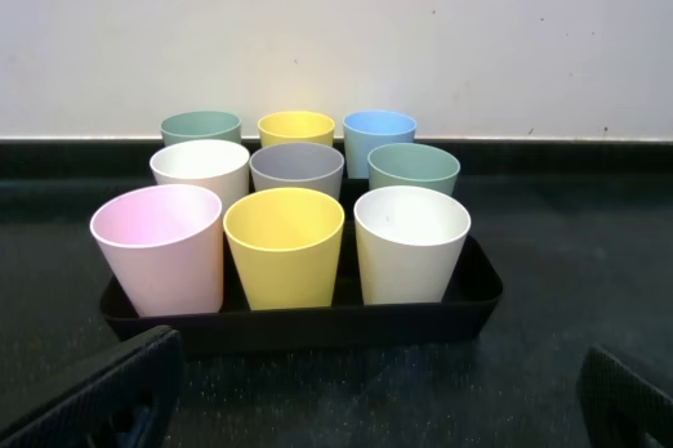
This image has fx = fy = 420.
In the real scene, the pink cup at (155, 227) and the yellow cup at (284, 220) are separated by 9 cm, point to point.
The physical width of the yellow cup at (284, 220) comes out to 6 cm.
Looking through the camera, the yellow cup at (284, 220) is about 30 cm away.
